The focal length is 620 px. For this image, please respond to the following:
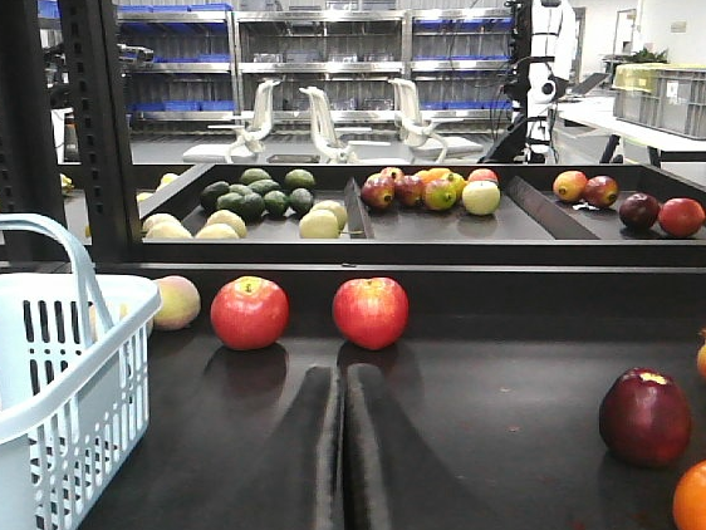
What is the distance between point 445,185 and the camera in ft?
4.755

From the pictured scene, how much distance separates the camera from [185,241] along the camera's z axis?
39.20 inches

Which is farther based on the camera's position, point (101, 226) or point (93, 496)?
point (101, 226)

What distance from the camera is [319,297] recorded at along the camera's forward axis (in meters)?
0.899

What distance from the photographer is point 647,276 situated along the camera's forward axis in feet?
2.874

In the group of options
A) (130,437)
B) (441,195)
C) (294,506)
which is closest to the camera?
(294,506)

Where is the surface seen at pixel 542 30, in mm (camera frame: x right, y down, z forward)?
(675, -839, 2239)

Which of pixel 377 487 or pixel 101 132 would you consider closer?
pixel 377 487

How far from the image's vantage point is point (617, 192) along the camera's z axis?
1475mm

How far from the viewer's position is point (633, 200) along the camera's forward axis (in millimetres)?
1285

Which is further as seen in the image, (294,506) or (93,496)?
(93,496)

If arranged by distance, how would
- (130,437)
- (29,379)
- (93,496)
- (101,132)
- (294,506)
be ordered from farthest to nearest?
(101,132) → (29,379) → (130,437) → (93,496) → (294,506)

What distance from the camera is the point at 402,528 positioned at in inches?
2.64

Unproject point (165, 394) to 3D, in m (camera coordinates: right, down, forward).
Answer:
(-0.211, 0.146, 0.698)

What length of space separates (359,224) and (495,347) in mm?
490

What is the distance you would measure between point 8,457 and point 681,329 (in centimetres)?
81.2

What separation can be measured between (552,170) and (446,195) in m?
0.376

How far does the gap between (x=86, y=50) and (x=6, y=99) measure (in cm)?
14.2

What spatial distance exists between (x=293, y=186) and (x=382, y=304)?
88.7cm

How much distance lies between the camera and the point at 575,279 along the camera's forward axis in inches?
34.74

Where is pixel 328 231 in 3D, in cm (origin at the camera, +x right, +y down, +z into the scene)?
(-4.5, -6.0, 112.7)

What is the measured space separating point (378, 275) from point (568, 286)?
0.880 feet

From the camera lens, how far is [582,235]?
1.122m
